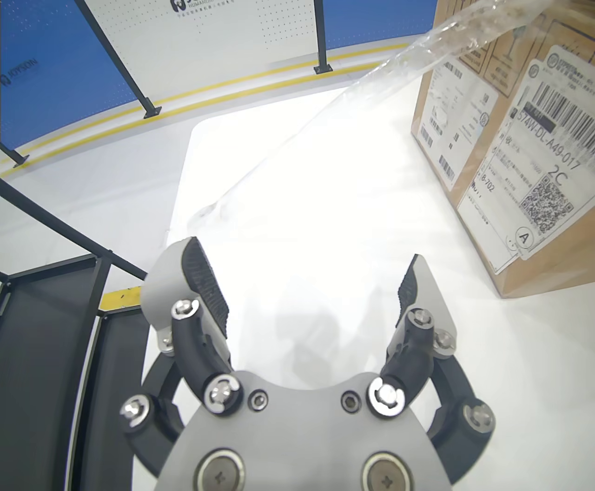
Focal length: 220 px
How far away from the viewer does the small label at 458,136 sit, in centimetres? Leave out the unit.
19.7
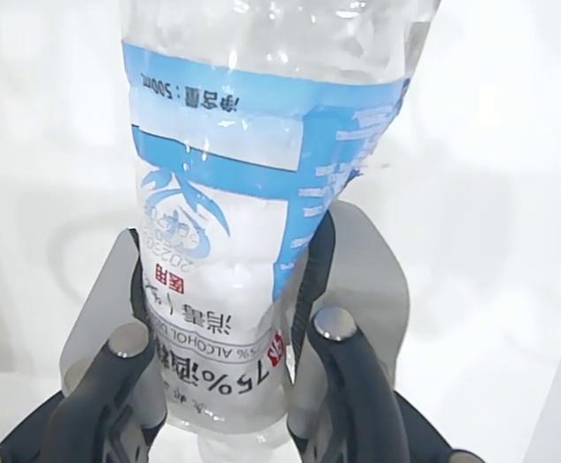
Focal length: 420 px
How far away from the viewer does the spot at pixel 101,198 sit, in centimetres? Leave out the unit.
17.6
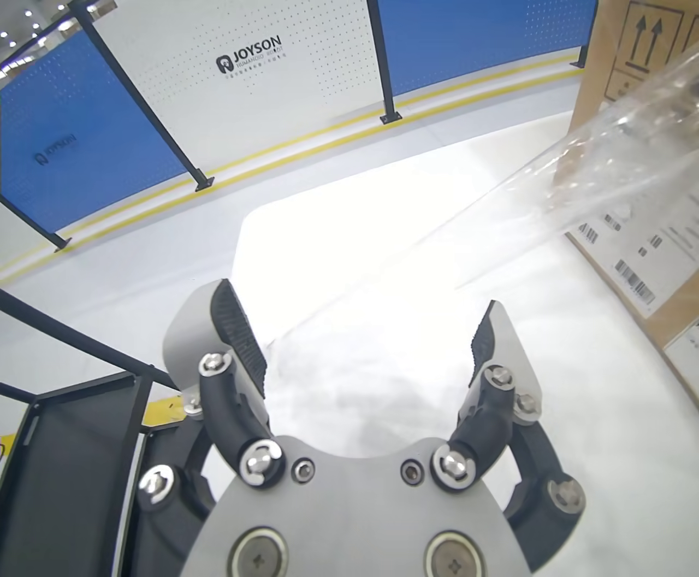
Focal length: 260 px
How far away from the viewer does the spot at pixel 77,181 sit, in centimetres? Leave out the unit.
179.5
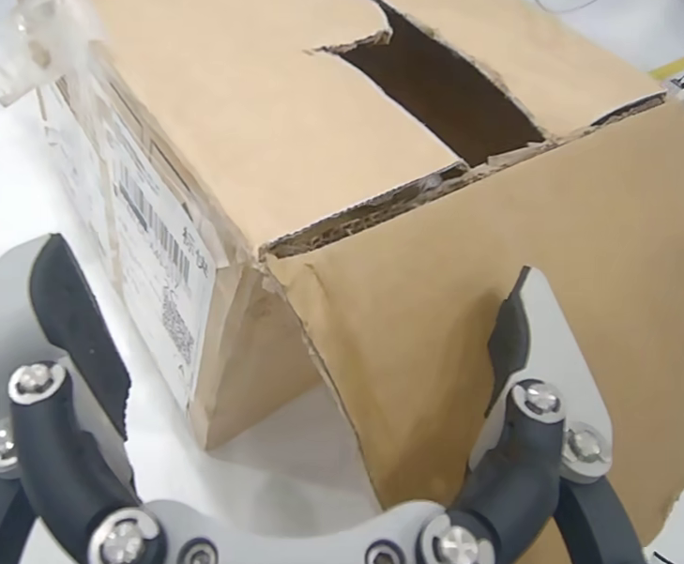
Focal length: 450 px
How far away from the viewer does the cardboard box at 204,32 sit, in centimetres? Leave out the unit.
16.1
